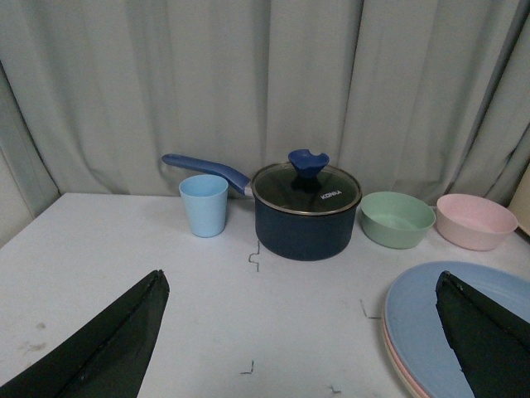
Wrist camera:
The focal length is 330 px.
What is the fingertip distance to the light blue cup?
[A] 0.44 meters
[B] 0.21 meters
[A] 0.44 meters

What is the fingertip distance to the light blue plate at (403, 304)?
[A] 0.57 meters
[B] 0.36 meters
[B] 0.36 meters

